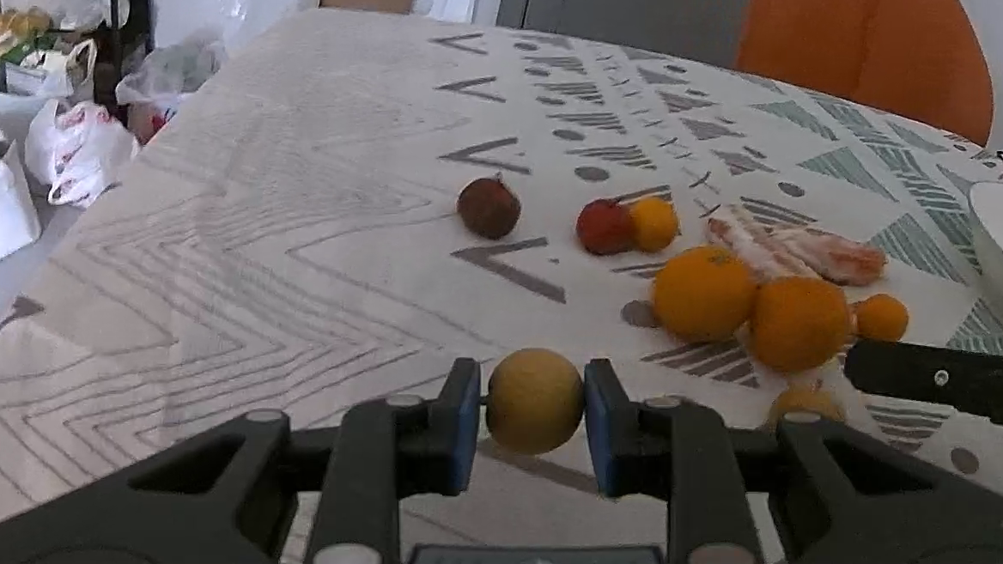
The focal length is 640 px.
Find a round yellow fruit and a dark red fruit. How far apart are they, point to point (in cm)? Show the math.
Round yellow fruit: at (534, 410), depth ~ 13.0 cm
Dark red fruit: at (489, 209), depth ~ 25.4 cm
Gap across the image ~ 4.9 cm
Depth gap = 25.4 - 13.0 = 12.4 cm
Straight-line distance = sqrt(gap across the image**2 + depth gap**2) = sqrt(4.9**2 + 12.4**2) = 13.3 cm
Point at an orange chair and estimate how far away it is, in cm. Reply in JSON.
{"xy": [860, 28], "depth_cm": 79.4}
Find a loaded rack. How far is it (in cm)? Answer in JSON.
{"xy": [27, 63], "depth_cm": 111.1}
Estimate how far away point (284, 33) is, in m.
0.412
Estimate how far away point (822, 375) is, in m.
0.236
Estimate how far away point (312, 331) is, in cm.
20.0
